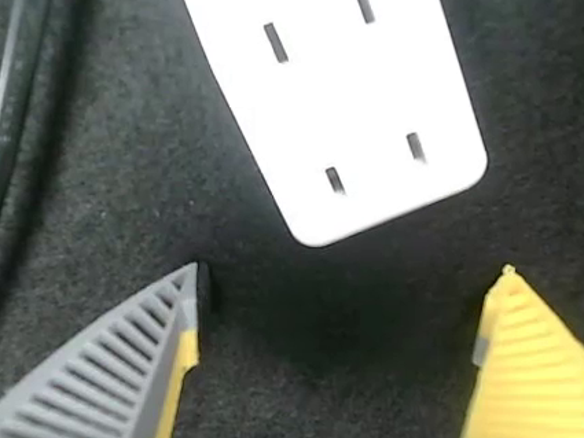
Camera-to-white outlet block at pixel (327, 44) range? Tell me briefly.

It's about 80 mm away.

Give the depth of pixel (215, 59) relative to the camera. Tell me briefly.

80 mm from the camera.

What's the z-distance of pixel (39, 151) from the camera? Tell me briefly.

Somewhere near 102 mm.

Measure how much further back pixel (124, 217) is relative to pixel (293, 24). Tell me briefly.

The gap is 31 mm.

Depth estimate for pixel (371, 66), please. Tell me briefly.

Approximately 81 mm.

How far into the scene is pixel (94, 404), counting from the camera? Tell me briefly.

It's about 86 mm away.

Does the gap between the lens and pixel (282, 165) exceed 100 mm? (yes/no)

No

